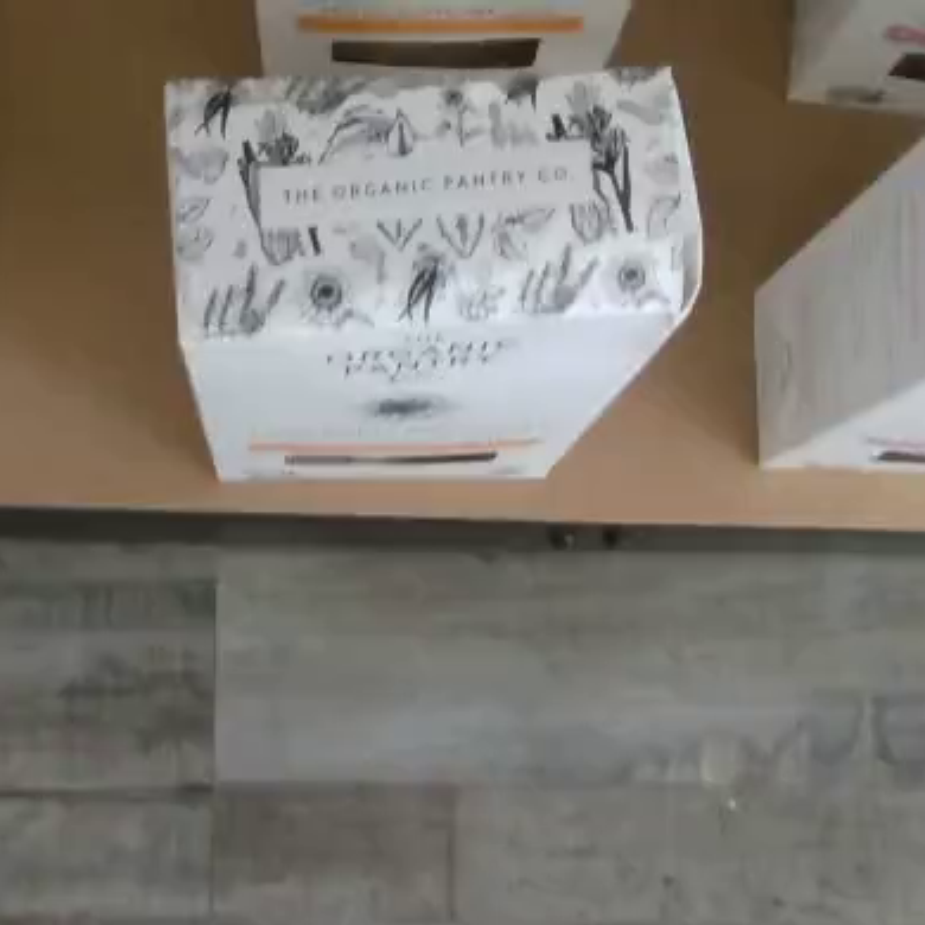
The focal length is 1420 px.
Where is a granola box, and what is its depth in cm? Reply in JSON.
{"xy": [302, 48], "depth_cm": 49.1}
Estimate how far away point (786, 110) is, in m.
0.53
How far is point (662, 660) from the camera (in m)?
0.58
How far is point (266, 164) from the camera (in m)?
0.34
